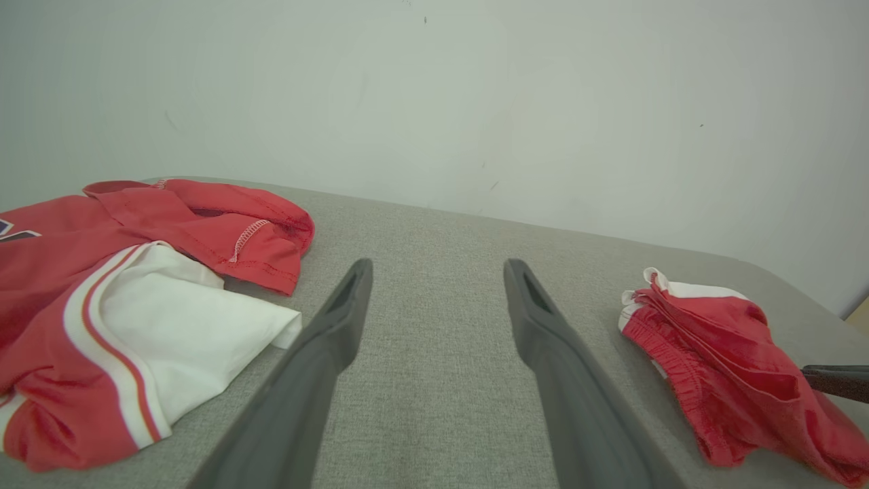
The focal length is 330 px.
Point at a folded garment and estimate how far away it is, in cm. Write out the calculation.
Position in the image: (719, 367)
Edges: (693, 427), (784, 353)
Span in pixels = √((784 − 693)² + (427 − 353)²) = 117 px
True span ≈ 7.5 cm
Distance = focal length × true span ÷ span in pixels = 330 × 7.5 ÷ 117 = 21.2 cm
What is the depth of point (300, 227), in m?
0.307
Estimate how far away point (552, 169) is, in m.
0.634
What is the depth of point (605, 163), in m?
0.636
